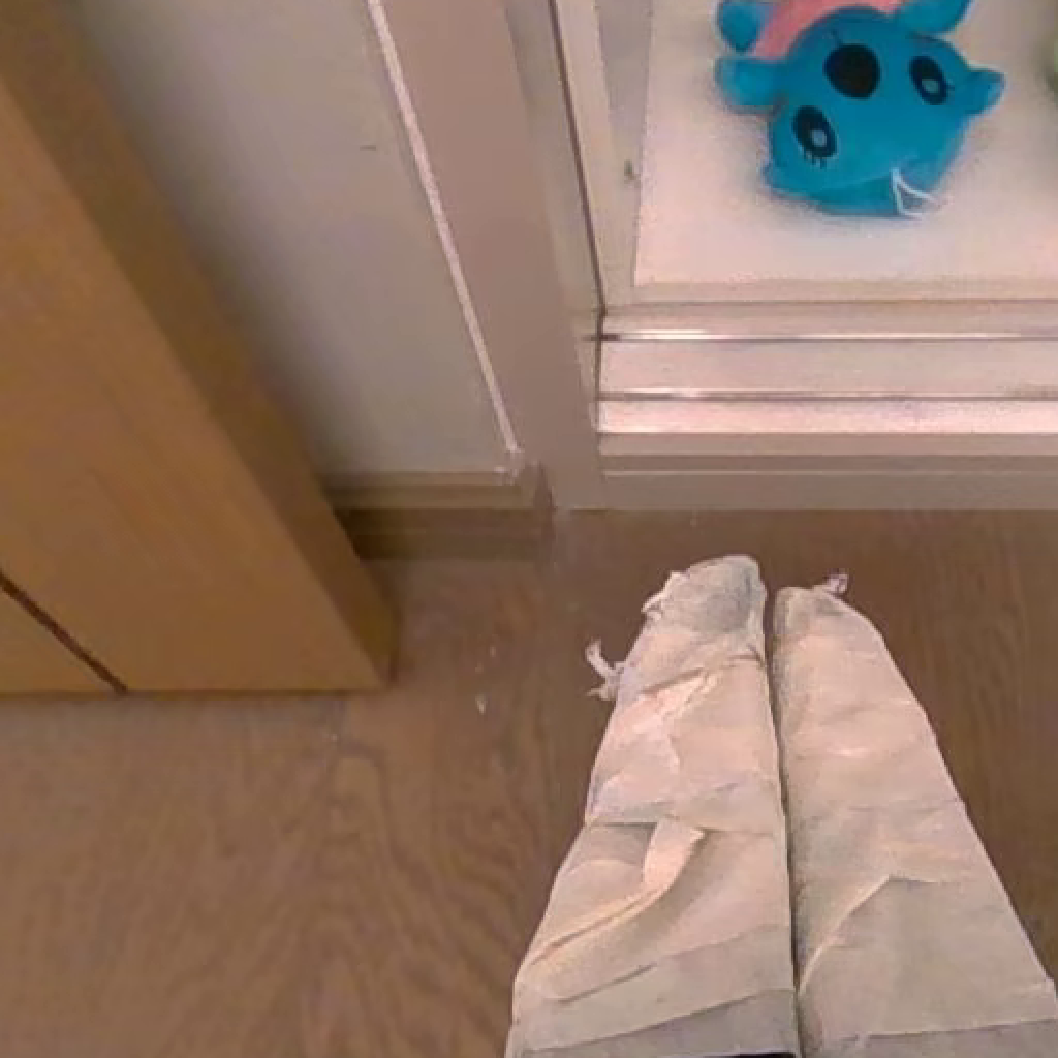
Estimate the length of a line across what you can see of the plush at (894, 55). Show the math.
True span ≈ 15.5 cm
Edge pixels: (769, 144), (970, 2)
Apparent span = √((970 - 769)² + (144 - 2)²) = 246 px
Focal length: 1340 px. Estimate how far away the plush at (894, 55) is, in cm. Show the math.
Depth = focal length · true span / apparent span = 1340 · 15.5 / 246 = 84.4 cm
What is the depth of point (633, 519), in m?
0.867
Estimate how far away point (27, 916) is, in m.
0.790
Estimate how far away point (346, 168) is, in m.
0.580
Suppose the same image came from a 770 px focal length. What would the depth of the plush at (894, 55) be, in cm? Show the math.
Depth = focal length · true span / apparent span = 770 · 15.5 / 246 = 48.5 cm
